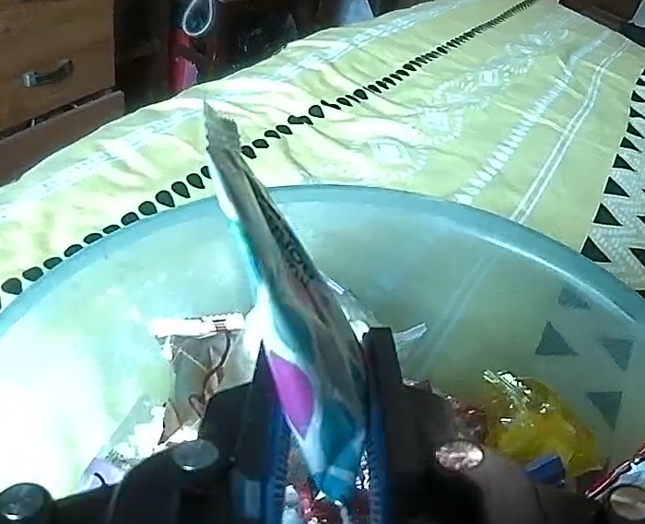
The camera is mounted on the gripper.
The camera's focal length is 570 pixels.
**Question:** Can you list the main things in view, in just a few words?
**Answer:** Gripper, wrapped packet, translucent basin, assorted wrappers, patterned bedspread, wooden drawers

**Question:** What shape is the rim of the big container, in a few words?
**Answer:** Round, smoothly curved

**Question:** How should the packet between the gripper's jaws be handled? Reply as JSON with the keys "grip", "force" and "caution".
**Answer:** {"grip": "hold it by its sides between both jaws", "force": "light but steady", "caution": "avoid squeezing hard, as the thin wrapper could crumple or tear"}

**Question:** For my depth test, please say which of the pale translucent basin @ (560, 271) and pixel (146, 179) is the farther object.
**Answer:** Pixel (146, 179).

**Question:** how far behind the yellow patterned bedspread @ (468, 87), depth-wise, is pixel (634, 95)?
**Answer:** 14.7 cm.

